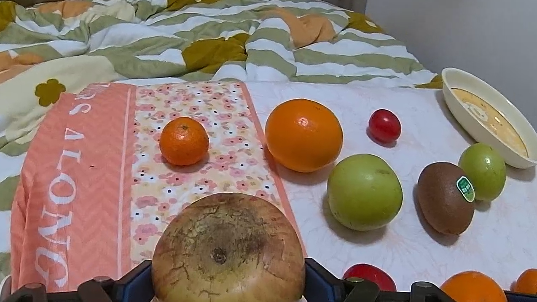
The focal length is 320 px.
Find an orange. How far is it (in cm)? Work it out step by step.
Location: (303, 133)
Endpoints: (286, 101), (319, 168)
Span in pixels = √((319 − 286)² + (168 − 101)²) = 75 px
Physical span ≈ 5.3 cm
Distance from the camera = focal length × physical span ÷ span in pixels = 320 × 5.3 ÷ 75 = 22.6 cm
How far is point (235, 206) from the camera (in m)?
0.134
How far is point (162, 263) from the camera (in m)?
0.126
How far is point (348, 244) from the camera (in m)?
0.202
